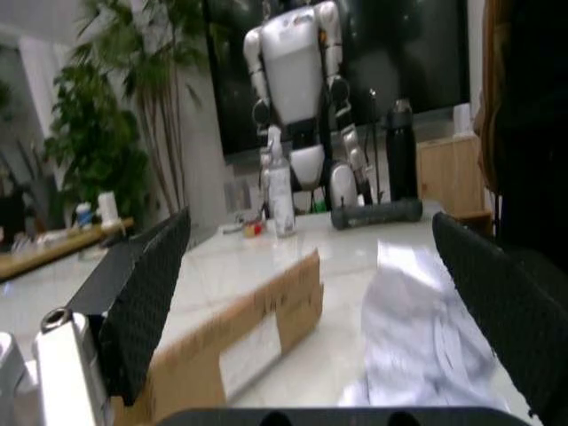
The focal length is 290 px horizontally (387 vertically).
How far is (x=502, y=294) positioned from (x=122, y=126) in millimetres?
2986

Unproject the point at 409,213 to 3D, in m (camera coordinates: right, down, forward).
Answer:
(0.294, 0.001, 0.663)

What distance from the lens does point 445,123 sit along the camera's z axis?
211.5 cm

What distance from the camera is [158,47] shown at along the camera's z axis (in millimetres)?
2631

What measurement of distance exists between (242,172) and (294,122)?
69.15 inches

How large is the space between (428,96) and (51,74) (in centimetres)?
333.5

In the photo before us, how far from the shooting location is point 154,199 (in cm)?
318.9

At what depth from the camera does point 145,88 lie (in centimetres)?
267.0

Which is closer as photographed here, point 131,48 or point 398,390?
point 398,390

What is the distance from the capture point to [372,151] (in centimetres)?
219.9

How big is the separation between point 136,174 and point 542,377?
3.23 m

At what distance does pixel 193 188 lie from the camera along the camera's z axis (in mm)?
3009

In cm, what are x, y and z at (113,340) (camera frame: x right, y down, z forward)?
(-4.2, 2.4, 7.2)

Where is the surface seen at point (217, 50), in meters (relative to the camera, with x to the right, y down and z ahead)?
(-0.556, -1.059, 2.498)

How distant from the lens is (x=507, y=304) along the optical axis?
86 millimetres

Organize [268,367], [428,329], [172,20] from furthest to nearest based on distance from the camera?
[172,20] > [268,367] > [428,329]

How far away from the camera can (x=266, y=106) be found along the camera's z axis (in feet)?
3.61

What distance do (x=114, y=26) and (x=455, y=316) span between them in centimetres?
302.7

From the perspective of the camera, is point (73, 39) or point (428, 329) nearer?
point (428, 329)

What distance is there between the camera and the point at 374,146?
215.2 centimetres

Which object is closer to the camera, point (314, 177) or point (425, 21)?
point (314, 177)

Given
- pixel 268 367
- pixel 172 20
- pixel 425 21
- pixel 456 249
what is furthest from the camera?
pixel 172 20

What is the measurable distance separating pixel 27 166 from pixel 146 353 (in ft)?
13.19
